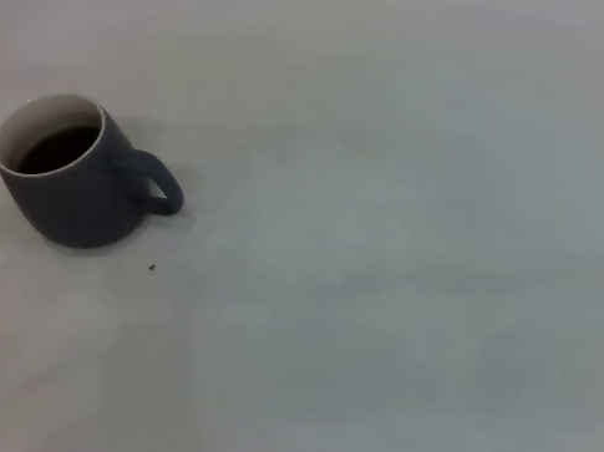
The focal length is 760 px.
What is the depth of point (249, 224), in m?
0.598
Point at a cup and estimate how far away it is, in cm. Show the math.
Pixel: (75, 187)
Endpoints: (25, 215), (128, 138)
Size in the image = √((128 − 25)² + (215 − 138)²) = 129 px
Real size ≈ 9.3 cm
Depth = focal length × real size / size in the image = 760 × 9.3 / 129 = 54.8 cm
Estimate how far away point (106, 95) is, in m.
0.674
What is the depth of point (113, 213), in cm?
57.5
